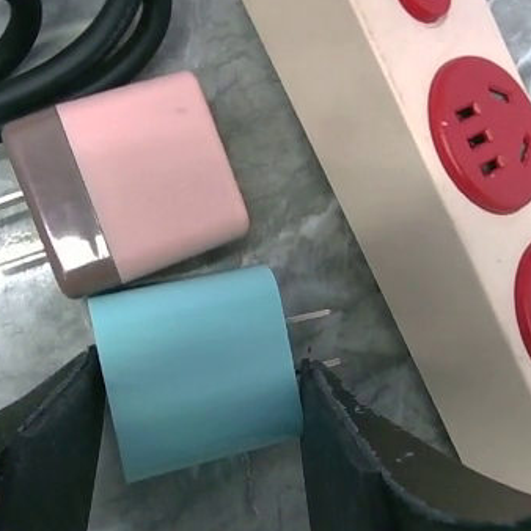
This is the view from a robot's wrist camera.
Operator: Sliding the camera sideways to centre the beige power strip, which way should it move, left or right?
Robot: Right
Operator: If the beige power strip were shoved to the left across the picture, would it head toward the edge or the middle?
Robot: The middle
